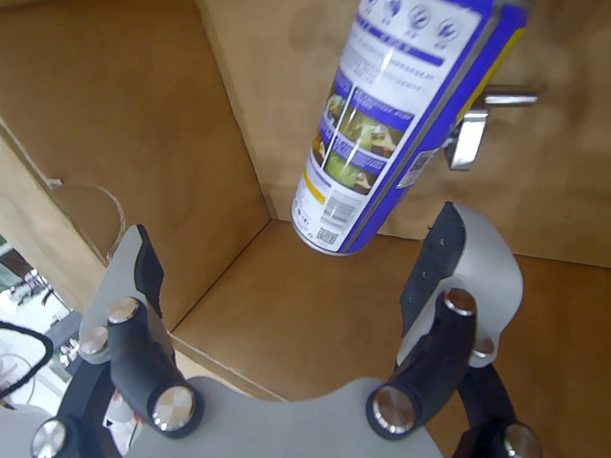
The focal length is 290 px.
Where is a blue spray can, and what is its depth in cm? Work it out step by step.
Position in the image: (404, 104)
Opposite edges: (343, 49), (479, 94)
Size in pixels = sqrt((479 - 343)**2 + (94 - 49)**2) = 143 px
Real size ~ 6.0 cm
Depth = focal length * real size / size in pixels = 290 * 6.0 / 143 = 12.2 cm
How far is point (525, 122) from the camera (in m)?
0.147
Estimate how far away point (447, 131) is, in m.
0.128
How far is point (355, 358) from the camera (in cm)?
16.8
